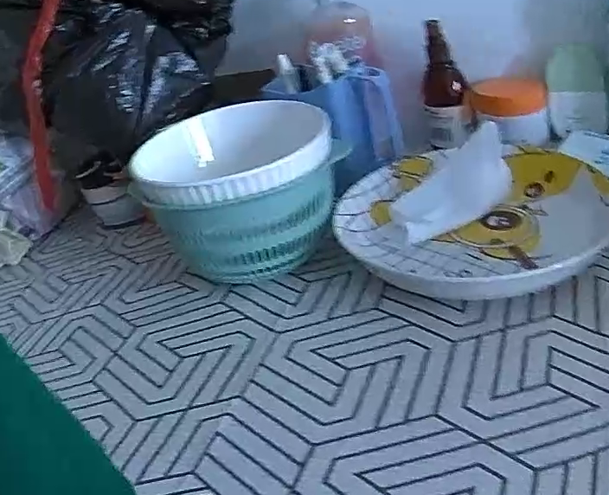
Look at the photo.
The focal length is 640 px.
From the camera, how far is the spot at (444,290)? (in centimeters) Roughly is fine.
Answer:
About 37 cm
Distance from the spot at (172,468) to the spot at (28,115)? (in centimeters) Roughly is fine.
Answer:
About 43 cm
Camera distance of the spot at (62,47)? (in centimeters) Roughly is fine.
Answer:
About 57 cm
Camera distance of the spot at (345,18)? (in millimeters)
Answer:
About 583 mm
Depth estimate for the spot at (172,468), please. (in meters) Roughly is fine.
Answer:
About 0.33 m
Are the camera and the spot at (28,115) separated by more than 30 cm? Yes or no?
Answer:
Yes
